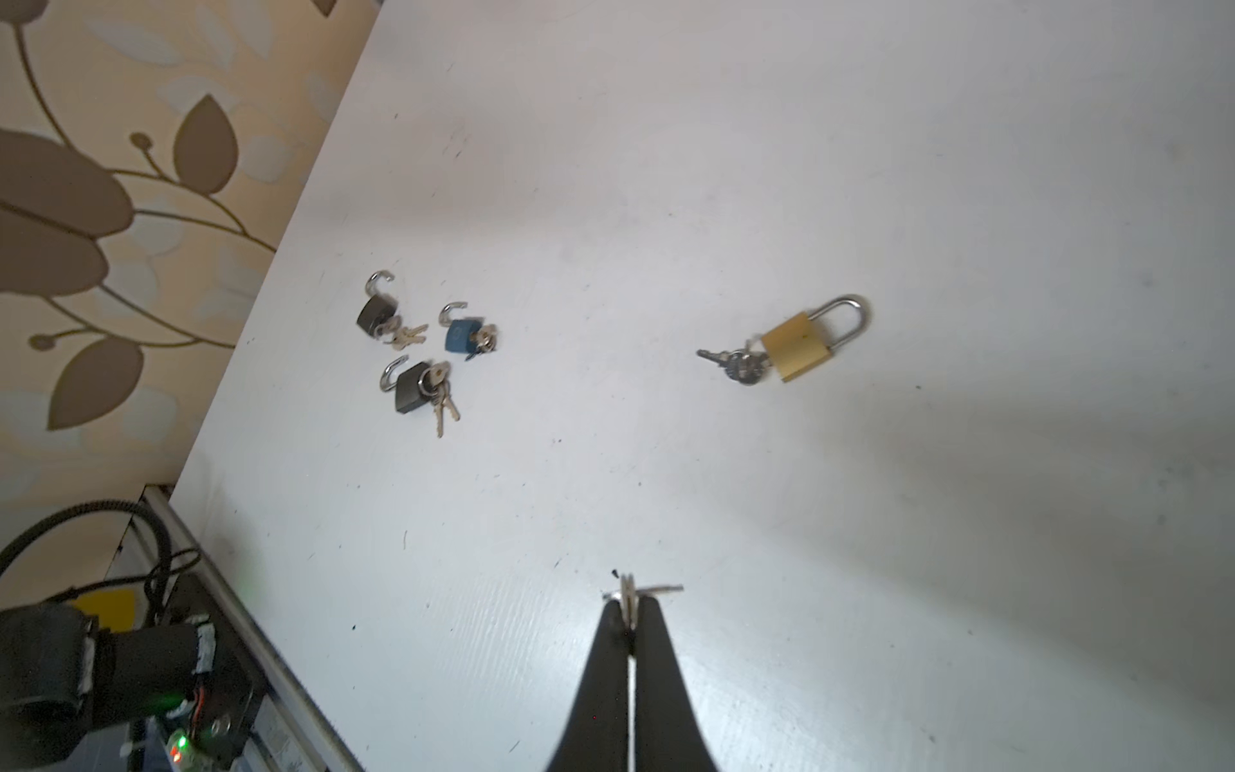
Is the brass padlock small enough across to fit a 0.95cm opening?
nope
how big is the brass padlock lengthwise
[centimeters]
close to 5.0cm
